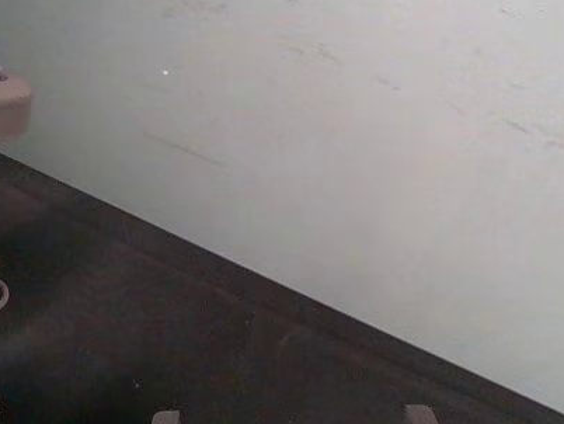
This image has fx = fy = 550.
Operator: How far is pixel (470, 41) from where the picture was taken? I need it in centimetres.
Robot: 61.6 cm.
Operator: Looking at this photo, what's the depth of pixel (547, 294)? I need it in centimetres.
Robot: 68.2 cm.
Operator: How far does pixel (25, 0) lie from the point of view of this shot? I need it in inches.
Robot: 28.9 in.
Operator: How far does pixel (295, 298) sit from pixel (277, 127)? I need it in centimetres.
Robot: 34.2 cm.
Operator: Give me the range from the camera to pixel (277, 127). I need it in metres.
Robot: 0.704 m.
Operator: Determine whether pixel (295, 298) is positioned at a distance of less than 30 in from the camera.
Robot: Yes.
